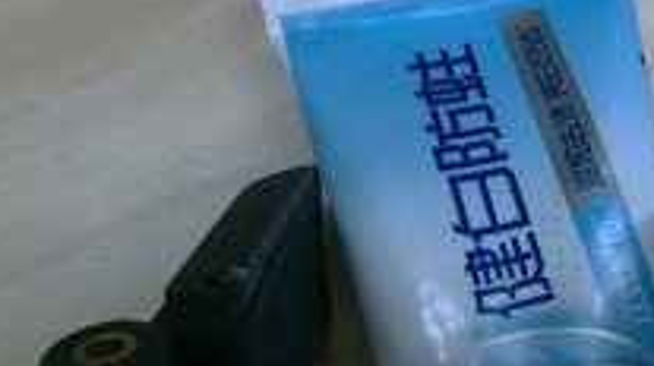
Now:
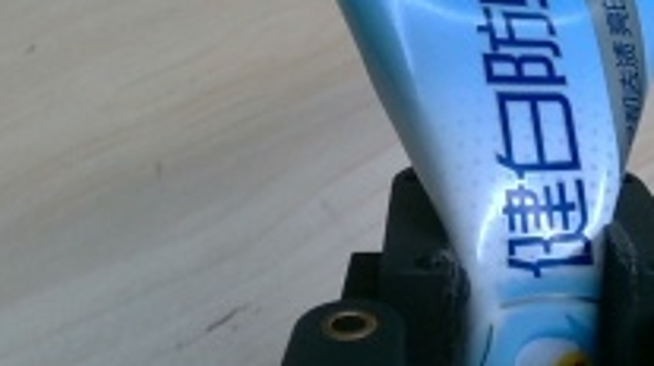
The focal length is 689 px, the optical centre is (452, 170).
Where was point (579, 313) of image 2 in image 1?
moved
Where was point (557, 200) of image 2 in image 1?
moved
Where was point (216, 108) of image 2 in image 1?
out of view
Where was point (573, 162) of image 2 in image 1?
moved
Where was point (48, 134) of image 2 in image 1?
out of view
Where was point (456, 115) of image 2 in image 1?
moved
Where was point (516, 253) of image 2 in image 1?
moved
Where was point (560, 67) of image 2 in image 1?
moved
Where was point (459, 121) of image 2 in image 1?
moved
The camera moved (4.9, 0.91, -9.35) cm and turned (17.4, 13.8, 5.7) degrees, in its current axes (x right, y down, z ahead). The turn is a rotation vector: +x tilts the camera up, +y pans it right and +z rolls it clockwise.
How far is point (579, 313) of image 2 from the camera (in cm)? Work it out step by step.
Same point in image 1: it moved, so can't triangulate
Depth ≈ 8.5 cm
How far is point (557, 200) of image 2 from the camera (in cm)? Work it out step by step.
Same point in image 1: it moved, so can't triangulate
Depth ≈ 8.6 cm
